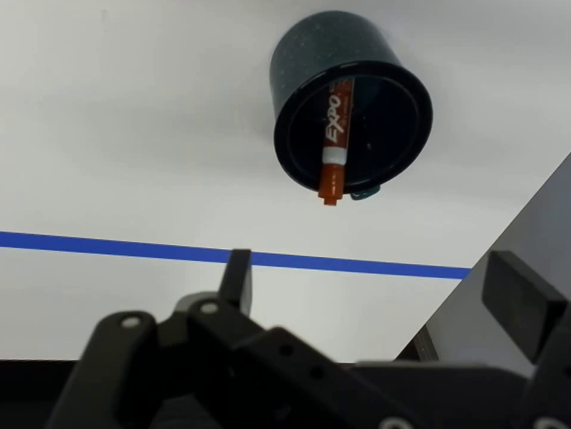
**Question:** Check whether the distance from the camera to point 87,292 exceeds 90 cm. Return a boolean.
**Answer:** false

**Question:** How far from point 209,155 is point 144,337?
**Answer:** 30.4 cm

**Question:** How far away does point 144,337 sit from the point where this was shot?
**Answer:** 10.2 cm

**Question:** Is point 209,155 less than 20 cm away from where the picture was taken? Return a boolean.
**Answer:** false

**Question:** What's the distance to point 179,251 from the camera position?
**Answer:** 47.8 cm

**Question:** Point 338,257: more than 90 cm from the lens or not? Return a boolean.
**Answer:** false

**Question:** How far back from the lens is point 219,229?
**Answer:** 46.2 cm

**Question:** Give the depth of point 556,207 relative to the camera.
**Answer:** 118.8 cm

